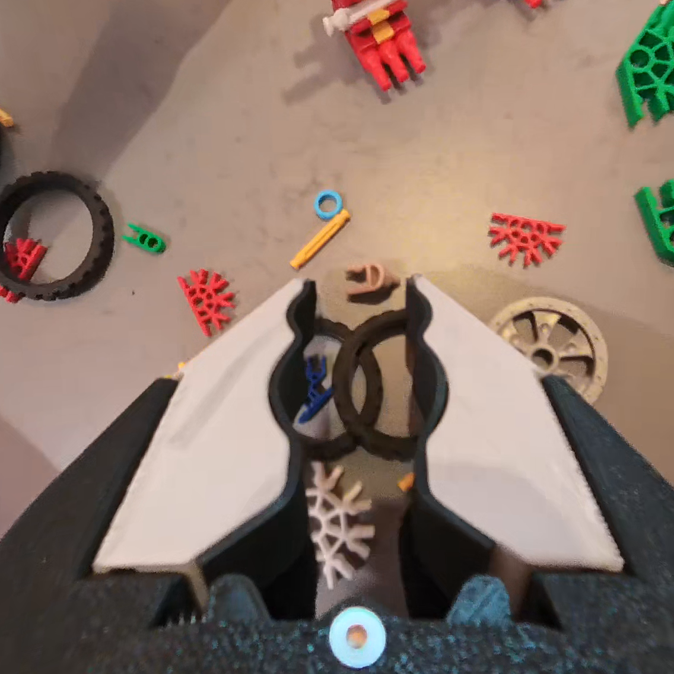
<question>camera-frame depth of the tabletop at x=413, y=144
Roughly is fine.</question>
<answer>It's about 16cm away.</answer>
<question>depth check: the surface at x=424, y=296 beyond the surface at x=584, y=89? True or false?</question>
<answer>False</answer>
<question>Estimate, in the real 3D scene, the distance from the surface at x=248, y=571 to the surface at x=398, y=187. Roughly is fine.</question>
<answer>Close to 13cm.</answer>
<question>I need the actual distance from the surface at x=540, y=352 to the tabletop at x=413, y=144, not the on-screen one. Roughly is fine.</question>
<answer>Around 8cm.</answer>
